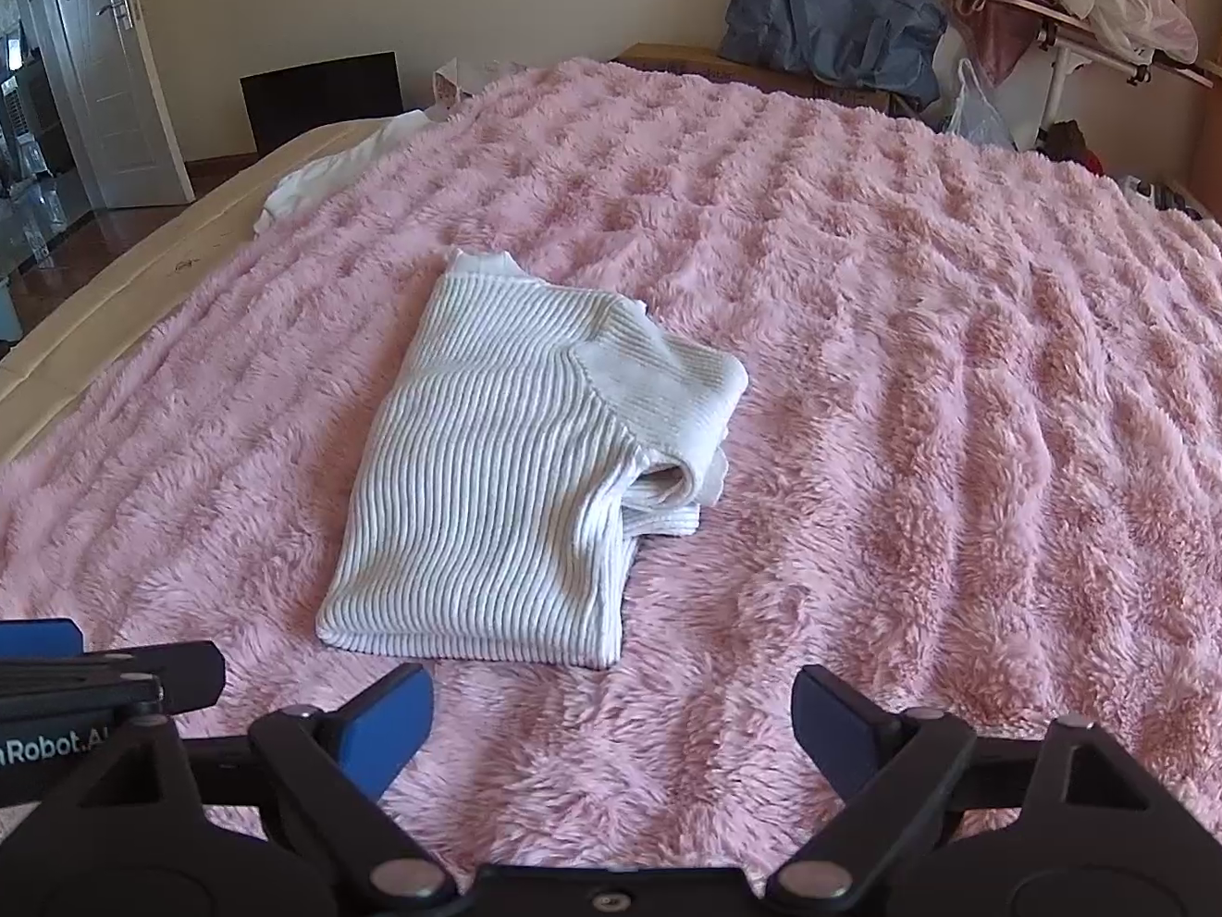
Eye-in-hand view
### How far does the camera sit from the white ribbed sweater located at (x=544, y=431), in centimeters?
Maybe 36 centimeters.

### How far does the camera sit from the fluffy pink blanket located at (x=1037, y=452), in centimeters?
Maybe 38 centimeters.

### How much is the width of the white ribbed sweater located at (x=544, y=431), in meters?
Something like 0.17 meters.

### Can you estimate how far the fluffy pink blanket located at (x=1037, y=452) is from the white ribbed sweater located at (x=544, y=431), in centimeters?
About 31 centimeters, straight-line.

